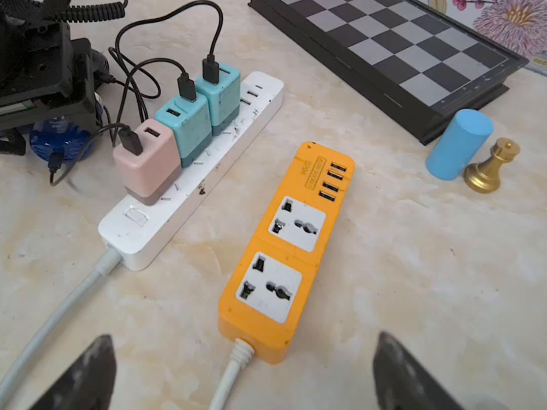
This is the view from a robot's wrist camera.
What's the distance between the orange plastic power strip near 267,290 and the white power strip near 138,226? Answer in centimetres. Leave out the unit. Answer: 10.3
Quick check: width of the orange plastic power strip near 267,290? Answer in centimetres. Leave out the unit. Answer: 4.8
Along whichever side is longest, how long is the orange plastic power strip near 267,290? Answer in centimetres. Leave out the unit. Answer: 16.0
